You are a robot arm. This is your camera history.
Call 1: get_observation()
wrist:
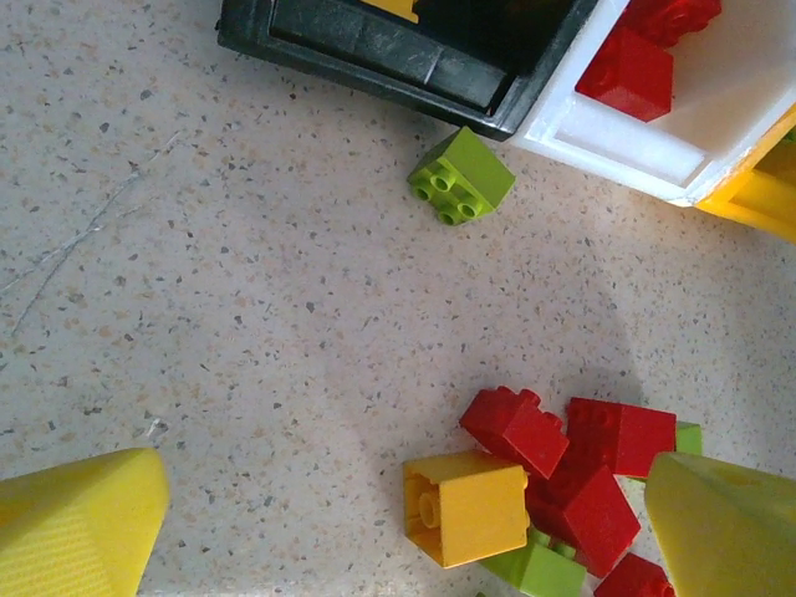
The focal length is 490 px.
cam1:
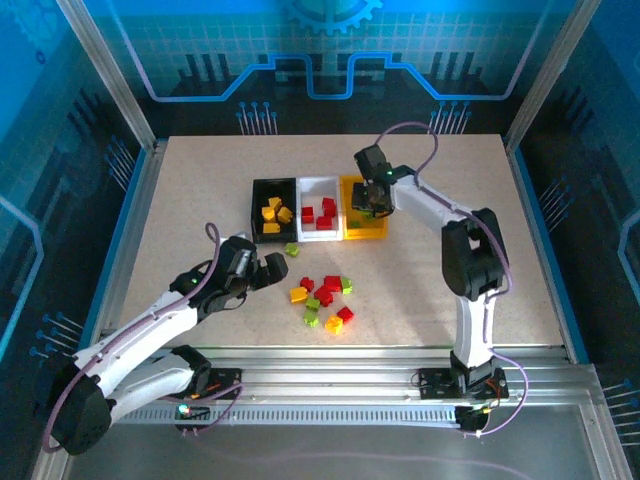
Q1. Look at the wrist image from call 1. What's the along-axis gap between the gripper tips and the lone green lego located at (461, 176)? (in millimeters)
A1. 125

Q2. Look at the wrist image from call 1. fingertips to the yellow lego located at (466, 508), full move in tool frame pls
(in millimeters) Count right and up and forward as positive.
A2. 23, -79, 58

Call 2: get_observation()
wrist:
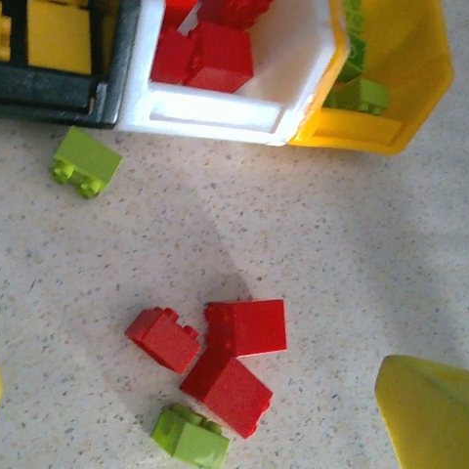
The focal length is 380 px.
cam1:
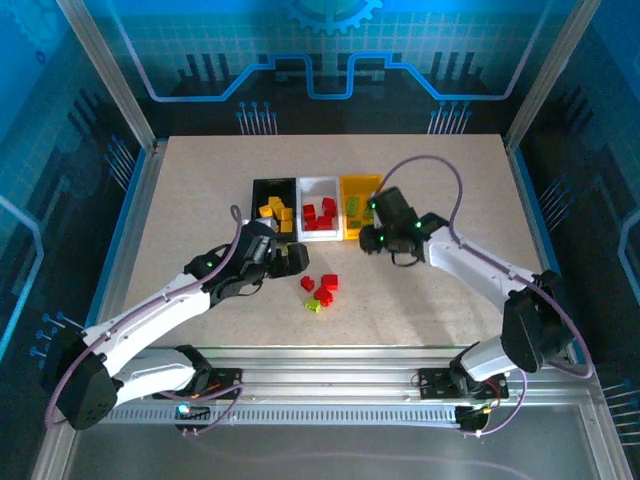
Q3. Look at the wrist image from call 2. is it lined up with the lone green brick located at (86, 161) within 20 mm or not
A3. nope

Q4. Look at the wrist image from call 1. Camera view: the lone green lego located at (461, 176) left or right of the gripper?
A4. right

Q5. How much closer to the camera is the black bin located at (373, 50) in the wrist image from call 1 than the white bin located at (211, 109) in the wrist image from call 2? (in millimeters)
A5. 54

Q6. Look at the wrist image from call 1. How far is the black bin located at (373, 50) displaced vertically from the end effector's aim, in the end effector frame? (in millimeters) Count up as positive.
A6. 73

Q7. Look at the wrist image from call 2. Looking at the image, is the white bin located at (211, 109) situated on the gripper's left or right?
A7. right

